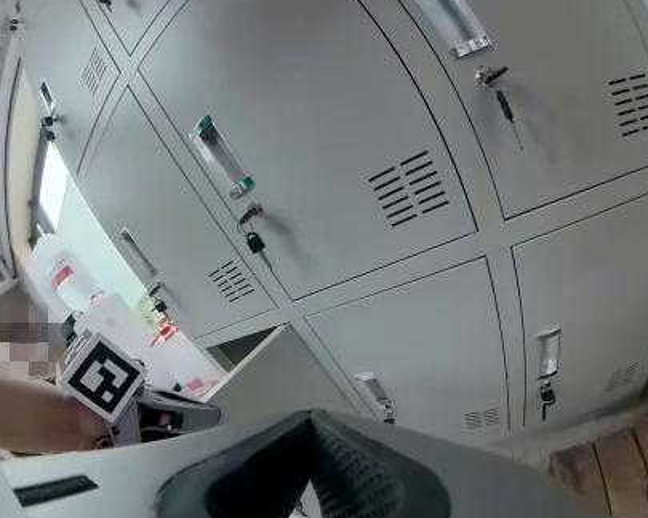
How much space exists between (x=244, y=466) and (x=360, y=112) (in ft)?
0.925

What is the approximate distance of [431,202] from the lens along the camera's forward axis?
249 mm

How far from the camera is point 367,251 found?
29.2cm

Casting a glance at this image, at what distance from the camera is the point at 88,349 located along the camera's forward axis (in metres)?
0.156

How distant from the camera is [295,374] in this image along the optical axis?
37.0 centimetres

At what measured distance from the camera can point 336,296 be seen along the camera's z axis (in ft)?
1.086

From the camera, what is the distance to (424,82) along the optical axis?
20.3 centimetres

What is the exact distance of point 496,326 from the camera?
0.925 feet

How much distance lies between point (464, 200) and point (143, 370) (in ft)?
1.223

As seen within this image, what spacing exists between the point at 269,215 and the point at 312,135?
0.110m

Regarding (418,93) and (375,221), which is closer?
(418,93)

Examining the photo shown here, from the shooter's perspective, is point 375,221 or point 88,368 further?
point 375,221

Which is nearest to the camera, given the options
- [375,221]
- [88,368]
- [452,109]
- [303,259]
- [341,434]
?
[341,434]

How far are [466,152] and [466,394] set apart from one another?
1.222 ft

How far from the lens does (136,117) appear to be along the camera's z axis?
0.940ft

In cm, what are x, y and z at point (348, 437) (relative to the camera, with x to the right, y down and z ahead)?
(1.0, 6.5, 7.4)

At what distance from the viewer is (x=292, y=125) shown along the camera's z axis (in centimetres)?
25.2

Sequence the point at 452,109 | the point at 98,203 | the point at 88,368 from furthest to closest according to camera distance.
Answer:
the point at 98,203 → the point at 452,109 → the point at 88,368

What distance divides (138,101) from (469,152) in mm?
437

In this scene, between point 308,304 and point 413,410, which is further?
point 413,410

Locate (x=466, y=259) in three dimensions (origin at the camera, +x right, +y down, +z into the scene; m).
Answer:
(0.165, -0.003, 0.262)

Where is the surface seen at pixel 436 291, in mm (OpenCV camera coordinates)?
(141, 38, 288)

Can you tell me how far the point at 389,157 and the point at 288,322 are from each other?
0.911ft
